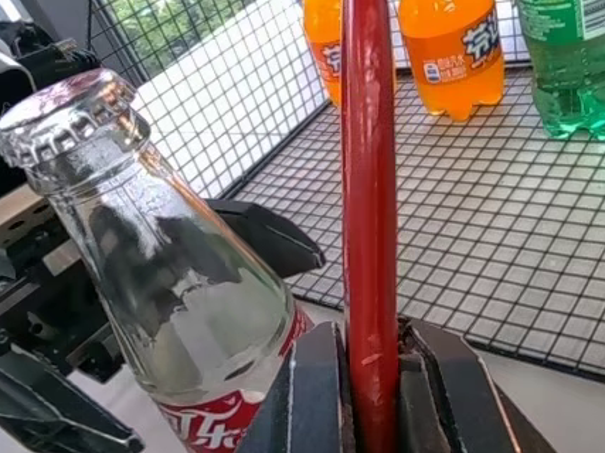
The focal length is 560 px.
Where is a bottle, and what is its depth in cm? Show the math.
Location: (207, 323)
Opposite edges: (103, 301), (220, 220)
Size in the image = sqrt((220 - 103)^2 + (301 - 220)^2) = 142 px
True size: about 3.7 cm
Depth = focal length * true size / size in the image = 560 * 3.7 / 142 = 14.6 cm
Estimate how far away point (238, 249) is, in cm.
15.2
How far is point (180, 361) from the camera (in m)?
0.142
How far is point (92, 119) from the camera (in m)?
0.128
